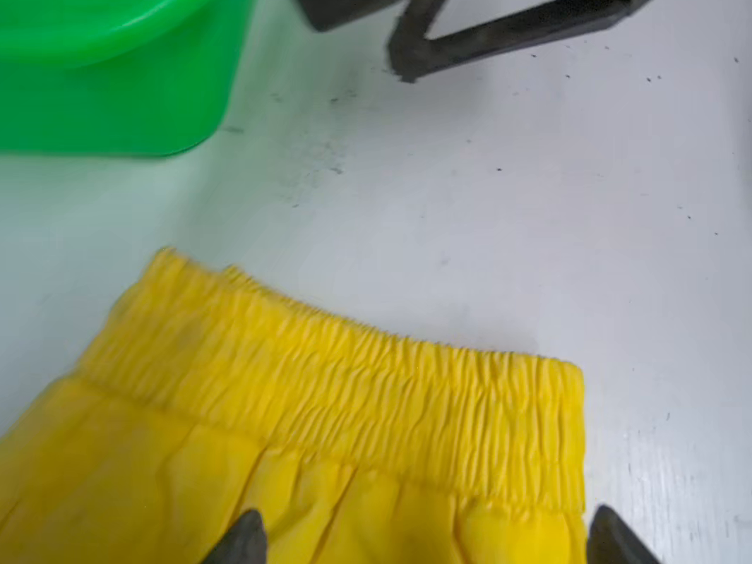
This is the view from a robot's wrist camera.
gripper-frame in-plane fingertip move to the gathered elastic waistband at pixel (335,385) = 2.9 centimetres left; 2.6 centimetres down.
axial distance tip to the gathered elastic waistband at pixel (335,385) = 7.1 centimetres.
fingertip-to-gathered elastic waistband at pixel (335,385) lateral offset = 2.9 centimetres left.
